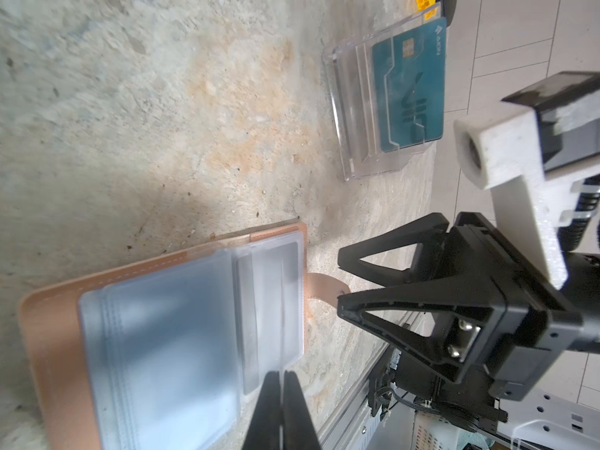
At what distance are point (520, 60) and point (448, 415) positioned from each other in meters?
0.672

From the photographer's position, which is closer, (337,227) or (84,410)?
(84,410)

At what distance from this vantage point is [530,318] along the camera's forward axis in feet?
0.470

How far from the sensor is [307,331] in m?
0.223

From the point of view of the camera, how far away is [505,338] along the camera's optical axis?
5.90 inches

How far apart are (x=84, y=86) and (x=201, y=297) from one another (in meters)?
0.095

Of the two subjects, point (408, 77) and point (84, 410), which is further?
point (408, 77)

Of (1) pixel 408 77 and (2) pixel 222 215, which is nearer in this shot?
(2) pixel 222 215

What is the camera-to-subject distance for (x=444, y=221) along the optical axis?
0.209 meters

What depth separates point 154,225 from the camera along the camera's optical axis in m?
0.108

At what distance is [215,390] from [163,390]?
0.118 feet

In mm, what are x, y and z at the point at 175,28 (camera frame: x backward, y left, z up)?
(-111, 55, 81)

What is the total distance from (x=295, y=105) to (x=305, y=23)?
0.180 ft

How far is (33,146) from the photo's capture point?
0.247 ft

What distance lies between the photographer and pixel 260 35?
15.2cm

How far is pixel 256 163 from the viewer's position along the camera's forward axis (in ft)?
0.516

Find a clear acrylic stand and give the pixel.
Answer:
[356, 117]

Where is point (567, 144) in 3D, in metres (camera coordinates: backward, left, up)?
(-0.135, -0.127, 0.036)
